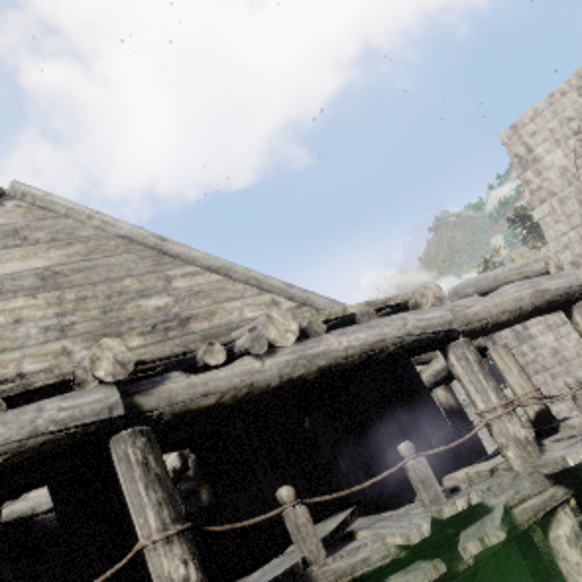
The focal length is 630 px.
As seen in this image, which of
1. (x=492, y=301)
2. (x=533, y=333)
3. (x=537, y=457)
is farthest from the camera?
(x=533, y=333)

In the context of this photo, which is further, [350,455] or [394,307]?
[350,455]

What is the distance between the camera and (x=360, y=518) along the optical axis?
7.75 meters

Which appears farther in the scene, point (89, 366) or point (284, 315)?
point (284, 315)

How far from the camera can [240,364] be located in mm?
6866

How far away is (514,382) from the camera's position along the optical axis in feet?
34.8

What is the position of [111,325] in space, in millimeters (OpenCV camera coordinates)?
(-2409, 520, 9148)

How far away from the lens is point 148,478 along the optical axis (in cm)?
585

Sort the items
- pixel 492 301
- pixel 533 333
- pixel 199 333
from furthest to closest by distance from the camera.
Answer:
pixel 533 333 > pixel 199 333 > pixel 492 301

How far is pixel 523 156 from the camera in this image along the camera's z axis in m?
20.2

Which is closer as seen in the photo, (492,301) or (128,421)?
(128,421)

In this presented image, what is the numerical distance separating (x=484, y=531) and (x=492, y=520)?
294mm

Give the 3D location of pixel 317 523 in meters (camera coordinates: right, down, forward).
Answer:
(0.38, 3.21, 8.40)

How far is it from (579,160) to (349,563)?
16.4 metres

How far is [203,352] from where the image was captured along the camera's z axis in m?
6.94

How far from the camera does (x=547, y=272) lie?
29.8 ft

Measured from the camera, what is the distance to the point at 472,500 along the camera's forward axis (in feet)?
20.6

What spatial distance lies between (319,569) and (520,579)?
4.39m

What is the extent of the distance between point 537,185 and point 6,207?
1594cm

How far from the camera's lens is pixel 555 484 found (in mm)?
6961

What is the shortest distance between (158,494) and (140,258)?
4.59 metres

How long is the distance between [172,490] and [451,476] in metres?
4.35

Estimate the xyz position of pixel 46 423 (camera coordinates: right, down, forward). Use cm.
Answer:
(-212, 121, 589)
